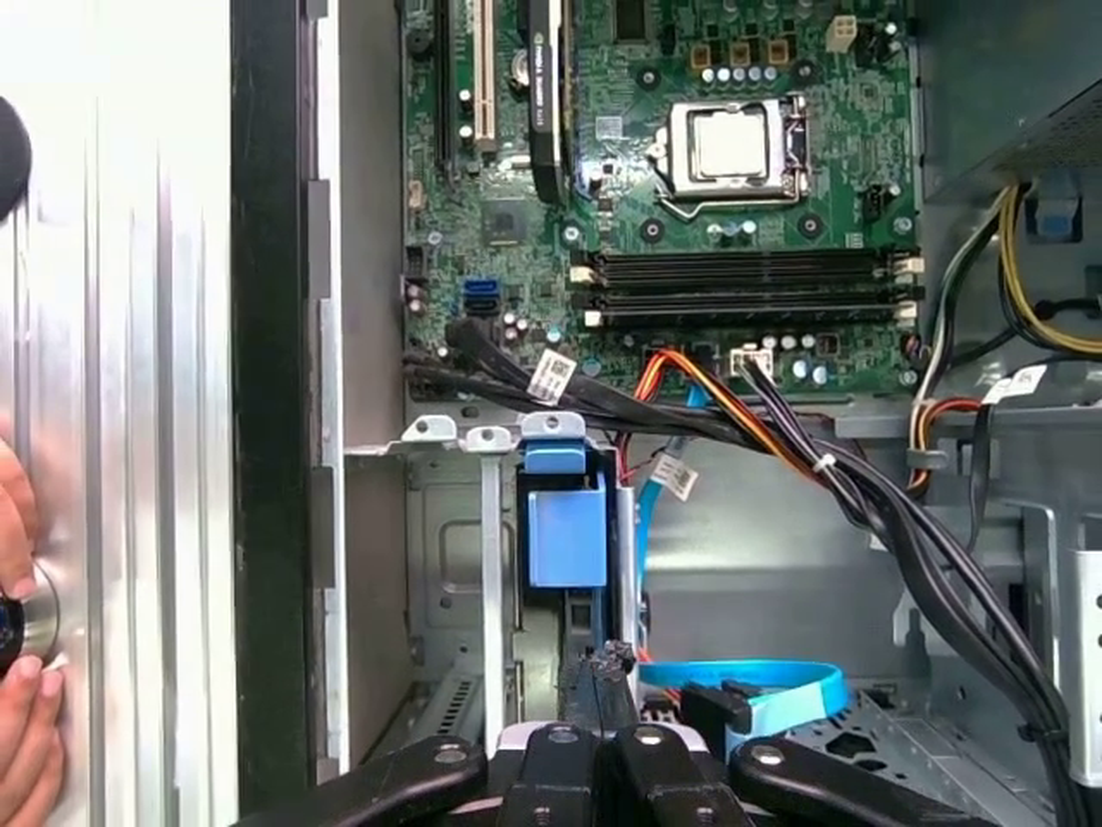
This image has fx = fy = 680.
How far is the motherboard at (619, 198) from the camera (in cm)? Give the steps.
Actual size ≈ 24.4 cm
Edges: (407, 198), (916, 198)
Apparent size = 916 - 407 = 509 px
Distance = focal length * actual size / apparent size = 680 * 24.4 / 509 = 32.6 cm
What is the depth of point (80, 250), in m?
0.36
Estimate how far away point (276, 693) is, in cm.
17.2
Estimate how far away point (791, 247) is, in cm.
32.3
